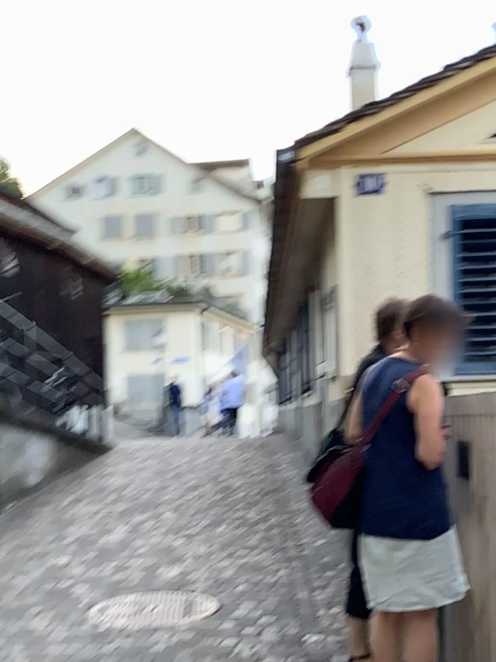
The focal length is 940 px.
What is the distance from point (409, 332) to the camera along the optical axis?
11.2 feet

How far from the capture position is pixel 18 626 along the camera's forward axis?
464cm

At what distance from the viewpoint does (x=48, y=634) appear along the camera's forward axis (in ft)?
14.8

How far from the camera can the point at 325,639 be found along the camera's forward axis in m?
4.39

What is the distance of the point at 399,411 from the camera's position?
334 cm

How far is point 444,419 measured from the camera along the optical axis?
3.31 metres

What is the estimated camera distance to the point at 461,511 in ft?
10.9

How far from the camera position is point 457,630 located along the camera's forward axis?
354 centimetres

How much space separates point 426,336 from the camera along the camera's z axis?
11.1 ft
